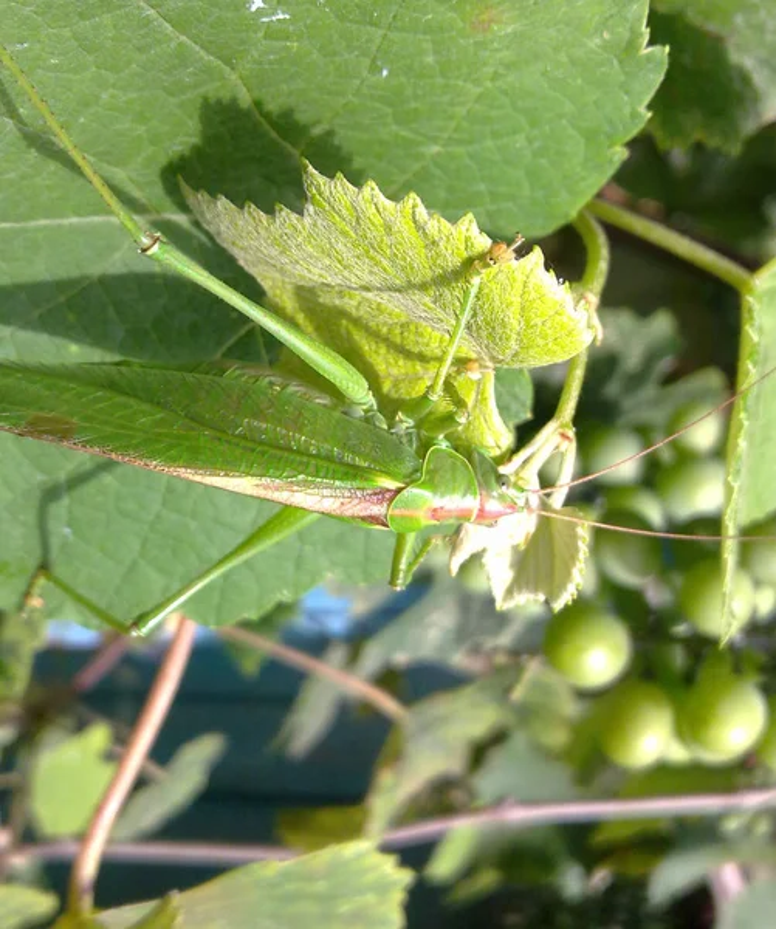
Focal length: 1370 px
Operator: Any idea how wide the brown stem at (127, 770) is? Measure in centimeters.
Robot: 0.3
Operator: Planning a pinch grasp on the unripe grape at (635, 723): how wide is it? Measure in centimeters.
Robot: 1.2
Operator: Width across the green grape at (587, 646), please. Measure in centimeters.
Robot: 1.3
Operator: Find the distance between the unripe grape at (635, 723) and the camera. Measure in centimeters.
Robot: 19.6
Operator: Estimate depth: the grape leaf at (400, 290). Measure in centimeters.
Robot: 15.2
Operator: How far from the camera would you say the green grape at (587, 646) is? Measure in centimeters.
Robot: 19.1
